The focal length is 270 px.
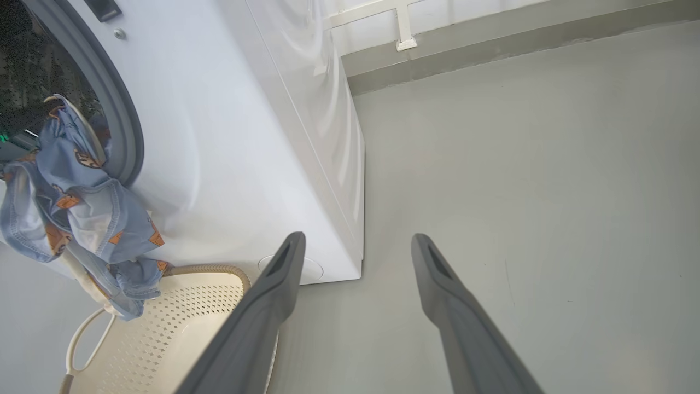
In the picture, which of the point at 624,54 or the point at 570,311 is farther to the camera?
the point at 624,54

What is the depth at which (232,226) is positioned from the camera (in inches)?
13.85

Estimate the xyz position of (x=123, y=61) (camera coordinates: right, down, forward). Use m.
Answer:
(-0.194, -0.118, 0.219)

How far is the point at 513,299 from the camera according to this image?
36.8 cm

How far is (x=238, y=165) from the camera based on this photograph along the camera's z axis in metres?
0.276

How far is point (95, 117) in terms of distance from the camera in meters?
0.298

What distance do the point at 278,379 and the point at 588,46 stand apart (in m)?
1.129

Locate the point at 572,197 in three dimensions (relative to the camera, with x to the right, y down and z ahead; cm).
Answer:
(37.7, -0.2, 44.2)

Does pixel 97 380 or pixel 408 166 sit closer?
pixel 97 380

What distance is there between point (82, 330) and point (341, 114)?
534 millimetres

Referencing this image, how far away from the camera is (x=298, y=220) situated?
1.100 feet

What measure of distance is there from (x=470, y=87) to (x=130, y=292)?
2.938 ft

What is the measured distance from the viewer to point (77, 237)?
0.294 meters

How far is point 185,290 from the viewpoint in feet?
1.506

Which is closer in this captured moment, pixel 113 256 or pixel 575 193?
pixel 113 256

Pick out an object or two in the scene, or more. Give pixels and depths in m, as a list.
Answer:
- clothes [71, 203]: 0.282 m
- white bracket [404, 33]: 0.889 m
- basket [180, 328]: 0.501 m
- grey seal [117, 126]: 0.265 m

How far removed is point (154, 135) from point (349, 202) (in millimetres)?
269

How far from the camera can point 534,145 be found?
54.7 centimetres
